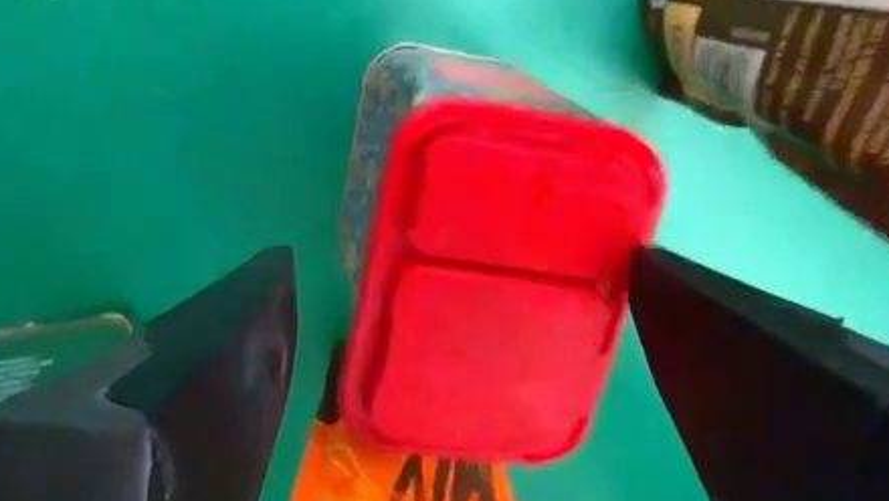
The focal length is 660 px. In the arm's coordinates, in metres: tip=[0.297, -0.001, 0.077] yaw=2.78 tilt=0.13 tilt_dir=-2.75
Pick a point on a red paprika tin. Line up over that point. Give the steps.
Red paprika tin: pixel (498, 281)
Spot straight below the gripper: (475, 273)
Offset right in the picture ≈ 0.002 m
Offset up in the picture ≈ 0.003 m
Picture right, in the arm's axes = (cos(yaw), sin(yaw)) = (cos(2.78), sin(2.78)) = (-0.935, 0.354)
Picture up, in the arm's axes = (-sin(yaw), cos(yaw)) = (-0.354, -0.935)
Move = offset right × picture right + offset up × picture up = 0.002 × (-0.935, 0.354) + 0.003 × (-0.354, -0.935) = (-0.003, -0.002) m
Goal = tip + move = (0.297, -0.001) + (-0.003, -0.002) = (0.294, -0.003) m
Length of the move = √((-0.003)² + (-0.002)²) = 0.004 m
Lined up already (within 0.02 m)? 0.004 < 0.02, so yes
